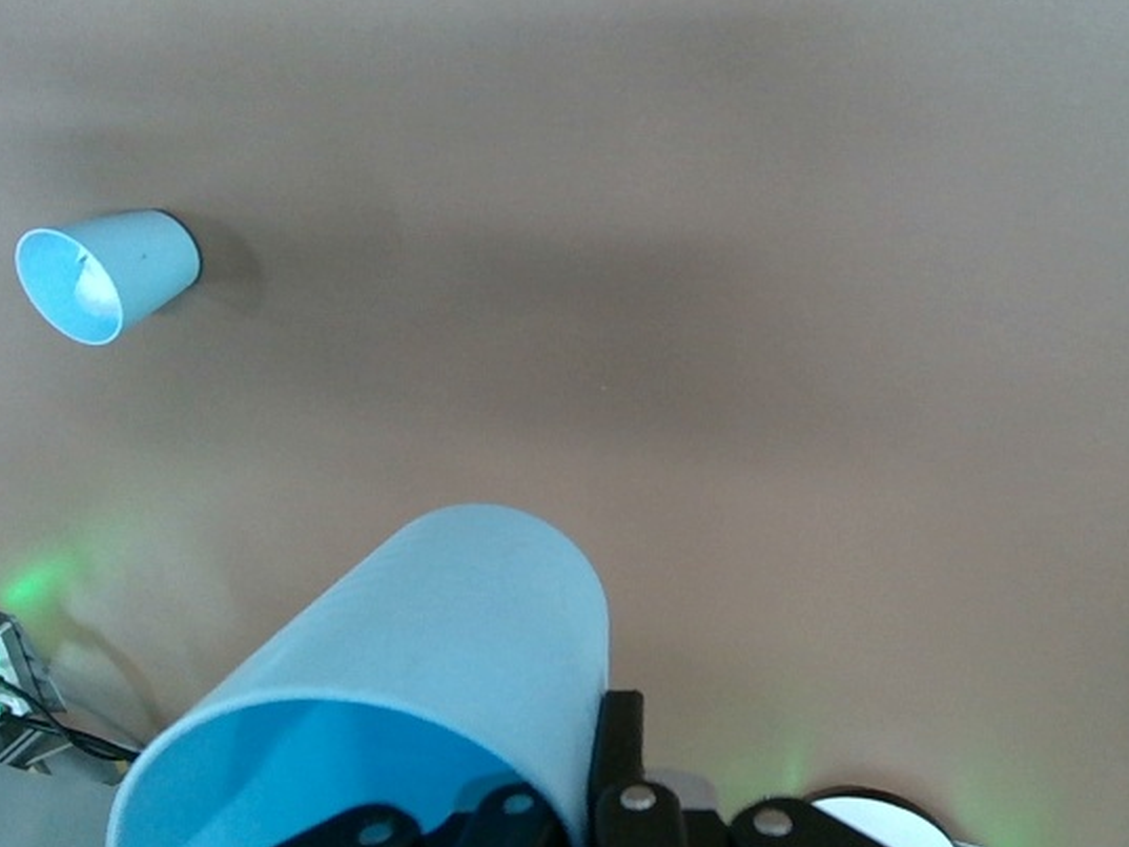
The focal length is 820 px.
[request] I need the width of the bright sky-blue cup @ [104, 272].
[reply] About 7.2 cm, judging by the image.
